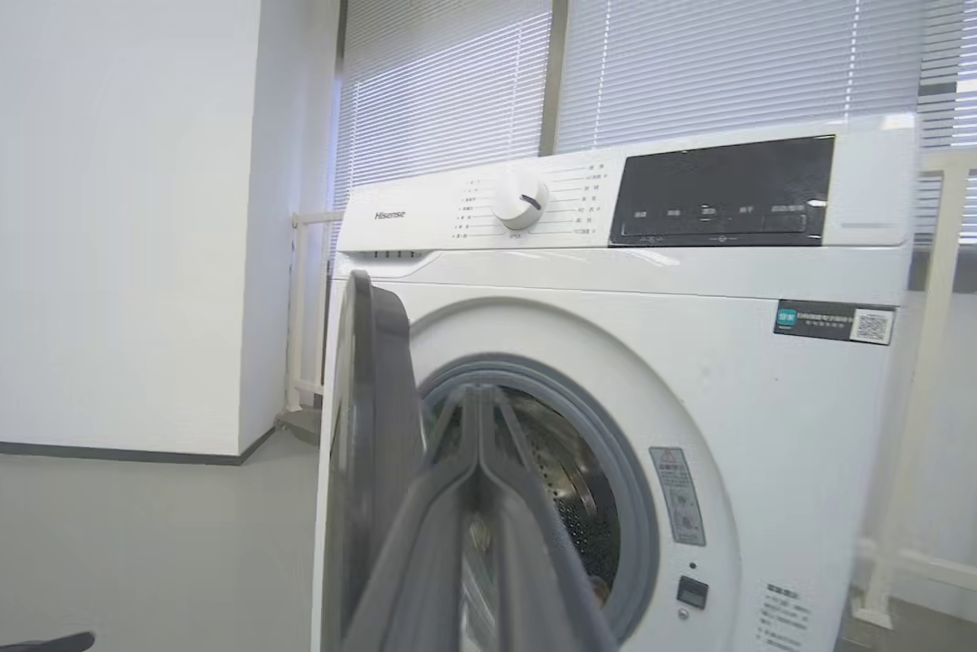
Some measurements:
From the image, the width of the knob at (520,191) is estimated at 5 cm.
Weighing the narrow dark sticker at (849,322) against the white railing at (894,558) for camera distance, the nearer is the narrow dark sticker.
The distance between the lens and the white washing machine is 35 cm.
